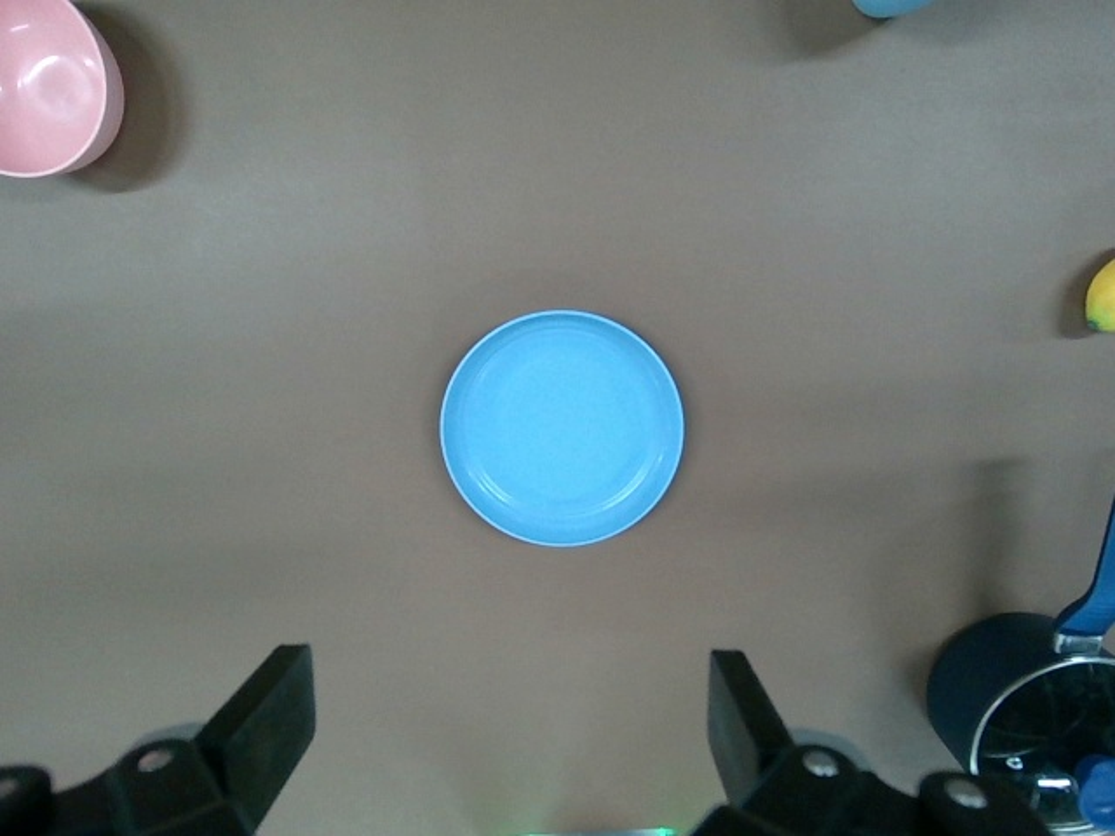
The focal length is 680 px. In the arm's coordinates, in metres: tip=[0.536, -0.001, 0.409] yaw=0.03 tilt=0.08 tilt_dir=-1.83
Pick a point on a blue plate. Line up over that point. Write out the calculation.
Blue plate: at (561, 427)
Spot straight below the gripper: (555, 397)
Gap right in the picture: about 0.005 m
Gap up in the picture: about -0.026 m
Picture right, in the arm's axes = (cos(yaw), sin(yaw)) = (cos(0.03), sin(0.03)) = (1.000, 0.030)
Picture up, in the arm's axes = (-sin(yaw), cos(yaw)) = (-0.030, 1.000)
Move = gap right * picture right + gap up * picture up = 0.005 * (1.000, 0.030) + (-0.026) * (-0.030, 1.000) = (0.006, -0.026) m
Target = tip + move = (0.536, -0.001) + (0.006, -0.026) = (0.542, -0.027) m
Length of the move = sqrt(0.006^2 + (-0.026)^2) = 0.027 m
Lined up before the move (within 0.02 m)? 0.027 >= 0.02, so no
